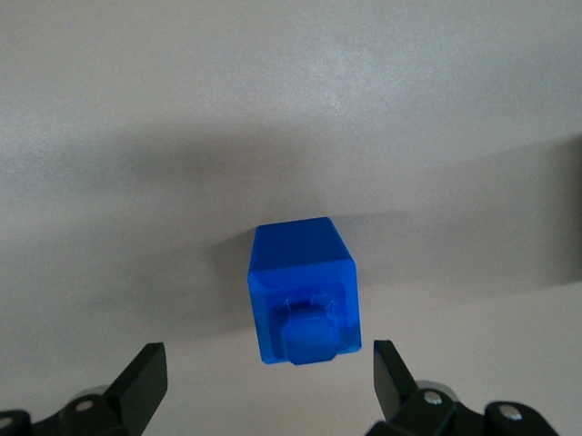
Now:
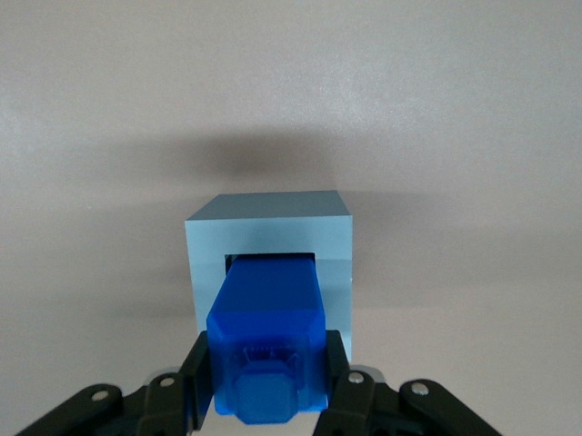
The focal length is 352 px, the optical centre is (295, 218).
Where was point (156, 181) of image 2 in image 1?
[515, 125]
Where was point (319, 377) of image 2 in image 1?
moved
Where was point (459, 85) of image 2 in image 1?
out of view
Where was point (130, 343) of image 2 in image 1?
[452, 339]
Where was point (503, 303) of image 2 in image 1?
out of view
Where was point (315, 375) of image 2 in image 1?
moved
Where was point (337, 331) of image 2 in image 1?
on the gripper
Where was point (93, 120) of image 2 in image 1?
[443, 51]
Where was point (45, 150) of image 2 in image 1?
[374, 100]
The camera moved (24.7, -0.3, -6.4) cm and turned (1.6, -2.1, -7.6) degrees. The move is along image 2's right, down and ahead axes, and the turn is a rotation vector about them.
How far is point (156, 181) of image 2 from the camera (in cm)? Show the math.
Same point in image 1: (515, 125)
Lens distortion: small
Without the rotation = (515, 125) rotated by (-1.6, 2.1, 7.6) degrees = (542, 164)
Disparity in x = 542 − 156 = 386 px
Pixels from centre = 542 − 295 = 247 px
Depth = (focal length × move right − pixels from centre × move ahead) ÷ disparity = (352 × 24.7 − 247 × (-6.4)) ÷ 386 = (8694.4 − (-1580.8)) ÷ 386 = 10275.2 ÷ 386 = 26.6 cm
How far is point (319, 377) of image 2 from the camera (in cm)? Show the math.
Same point in image 1: it moved, so can't triangulate
Estimated depth ≈ 13.5 cm
